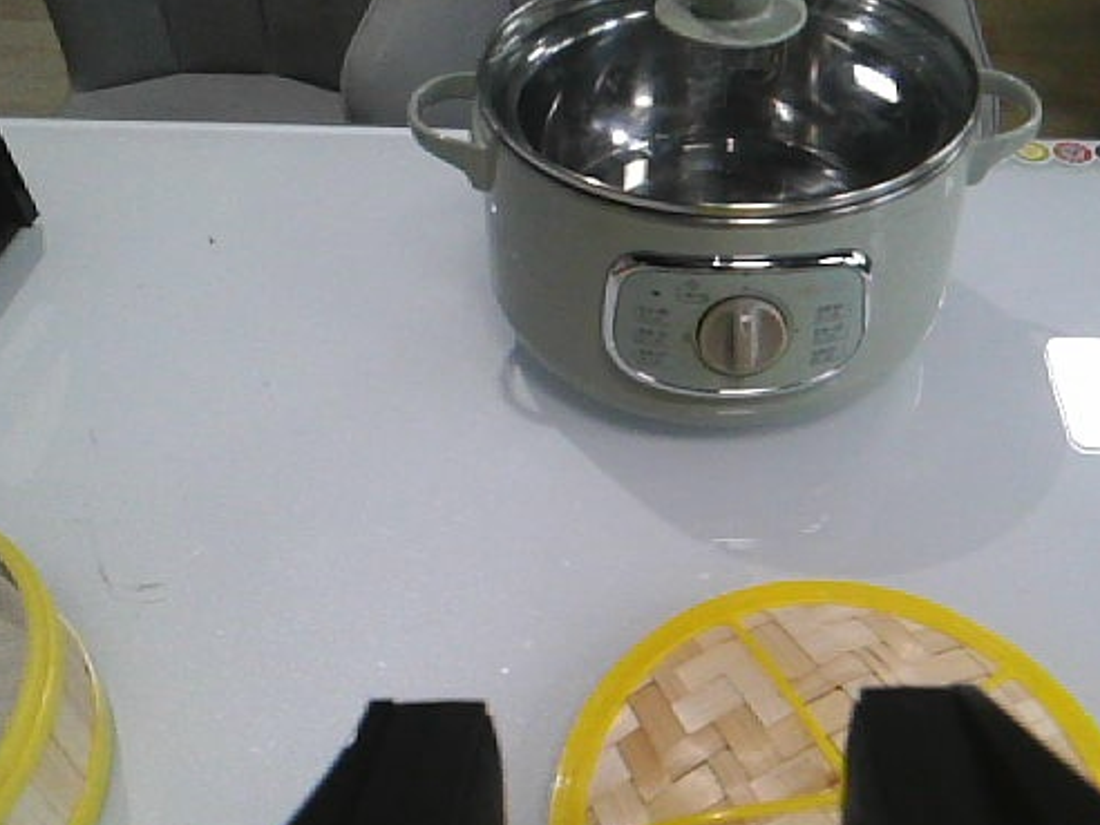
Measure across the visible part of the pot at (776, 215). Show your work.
Real span ≈ 25.2 cm
Edge pixels: (484, 57), (940, 300)
Apparent span = √((940 − 484)² + (300 − 57)²) = 517 px
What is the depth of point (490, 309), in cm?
63.6
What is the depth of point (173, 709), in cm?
45.4
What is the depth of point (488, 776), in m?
0.105
